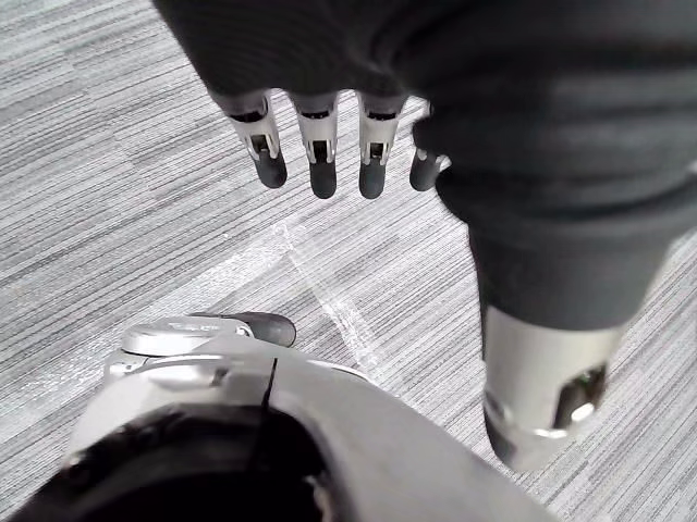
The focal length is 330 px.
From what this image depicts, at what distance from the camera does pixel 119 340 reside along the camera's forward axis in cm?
48.5

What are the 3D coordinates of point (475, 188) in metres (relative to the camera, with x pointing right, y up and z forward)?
(0.022, 0.016, 0.062)

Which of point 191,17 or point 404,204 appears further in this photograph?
point 404,204

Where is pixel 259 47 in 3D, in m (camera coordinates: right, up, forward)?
(-0.022, 0.050, 0.073)

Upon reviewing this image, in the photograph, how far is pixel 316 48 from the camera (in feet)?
0.231

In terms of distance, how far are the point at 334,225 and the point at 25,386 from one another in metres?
0.499

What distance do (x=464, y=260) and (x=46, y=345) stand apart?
2.220 feet

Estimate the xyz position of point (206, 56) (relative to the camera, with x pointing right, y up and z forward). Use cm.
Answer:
(-3.7, 5.2, 8.0)

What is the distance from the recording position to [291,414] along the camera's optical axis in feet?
0.415

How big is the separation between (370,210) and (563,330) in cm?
53.9

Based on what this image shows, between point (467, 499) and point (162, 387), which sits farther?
point (162, 387)

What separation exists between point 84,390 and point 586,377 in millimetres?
611

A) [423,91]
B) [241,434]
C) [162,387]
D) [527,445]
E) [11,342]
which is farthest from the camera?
[11,342]

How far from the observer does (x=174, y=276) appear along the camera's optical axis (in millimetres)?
508

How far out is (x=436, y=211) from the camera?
2.047 feet

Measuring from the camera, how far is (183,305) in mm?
508

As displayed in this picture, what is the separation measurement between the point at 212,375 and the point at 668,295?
3.253 ft

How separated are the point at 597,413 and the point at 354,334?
56.3 cm

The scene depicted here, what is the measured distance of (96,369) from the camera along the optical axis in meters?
0.476

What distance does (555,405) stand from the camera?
0.079 m

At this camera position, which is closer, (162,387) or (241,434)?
(241,434)

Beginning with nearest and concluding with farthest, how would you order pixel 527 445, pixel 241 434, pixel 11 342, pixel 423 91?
pixel 423 91 → pixel 527 445 → pixel 241 434 → pixel 11 342

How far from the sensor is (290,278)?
550mm
